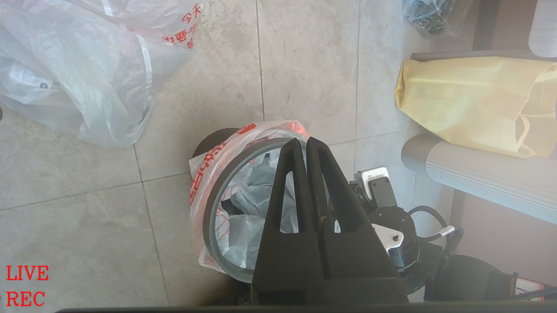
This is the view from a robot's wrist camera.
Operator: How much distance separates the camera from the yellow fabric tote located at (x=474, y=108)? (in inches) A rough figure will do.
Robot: 28
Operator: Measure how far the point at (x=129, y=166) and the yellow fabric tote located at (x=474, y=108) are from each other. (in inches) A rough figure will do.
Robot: 34
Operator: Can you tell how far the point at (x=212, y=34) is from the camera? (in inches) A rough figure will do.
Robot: 25
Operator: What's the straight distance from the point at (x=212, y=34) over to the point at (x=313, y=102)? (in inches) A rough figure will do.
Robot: 12
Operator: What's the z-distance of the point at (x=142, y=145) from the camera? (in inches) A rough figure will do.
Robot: 24
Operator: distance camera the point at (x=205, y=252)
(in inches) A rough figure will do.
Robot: 17
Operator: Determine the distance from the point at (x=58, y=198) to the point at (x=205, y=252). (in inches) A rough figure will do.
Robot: 15
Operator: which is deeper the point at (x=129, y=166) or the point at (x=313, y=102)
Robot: point at (x=313, y=102)
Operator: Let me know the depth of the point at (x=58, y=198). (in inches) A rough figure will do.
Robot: 23
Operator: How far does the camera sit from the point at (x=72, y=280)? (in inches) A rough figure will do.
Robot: 24
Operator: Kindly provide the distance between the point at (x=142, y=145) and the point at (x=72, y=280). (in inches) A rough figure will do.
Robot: 13
